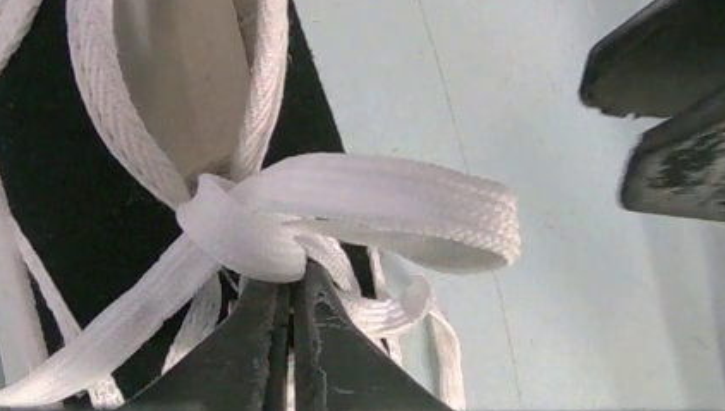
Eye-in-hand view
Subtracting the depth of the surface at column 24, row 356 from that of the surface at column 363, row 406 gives -2.4 in.
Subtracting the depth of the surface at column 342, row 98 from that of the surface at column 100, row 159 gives -4.4 in.
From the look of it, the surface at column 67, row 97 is 5.3 in from the camera.
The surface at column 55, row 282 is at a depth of 5.4 in.
